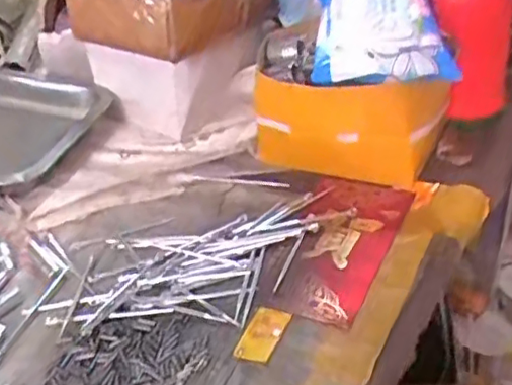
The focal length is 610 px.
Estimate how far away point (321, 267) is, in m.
0.471
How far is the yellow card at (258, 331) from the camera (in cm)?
40.1
